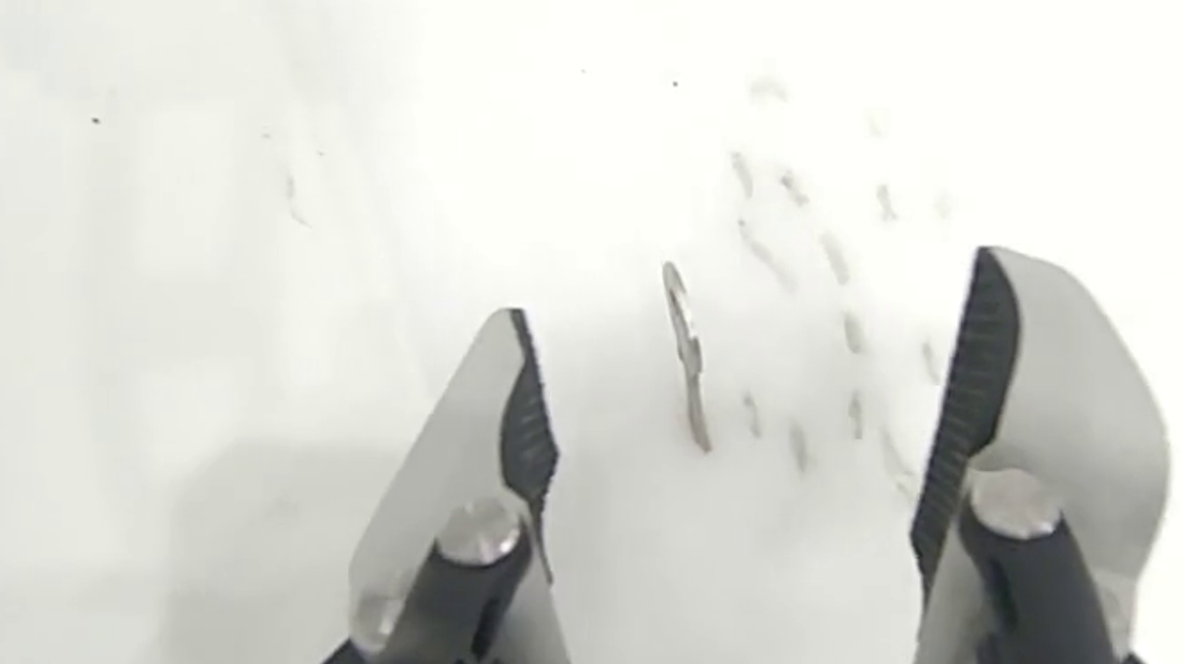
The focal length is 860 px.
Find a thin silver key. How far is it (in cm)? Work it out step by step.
Location: (686, 356)
Opposite edges: (673, 265), (706, 452)
Size in the image = sqrt((706 - 673)^2 + (452 - 265)^2) = 190 px
Actual size ≈ 3.3 cm
Depth = focal length * actual size / size in the image = 860 * 3.3 / 190 = 14.9 cm
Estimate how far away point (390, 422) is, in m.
0.141
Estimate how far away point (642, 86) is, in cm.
15.6
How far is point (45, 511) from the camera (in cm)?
13.1
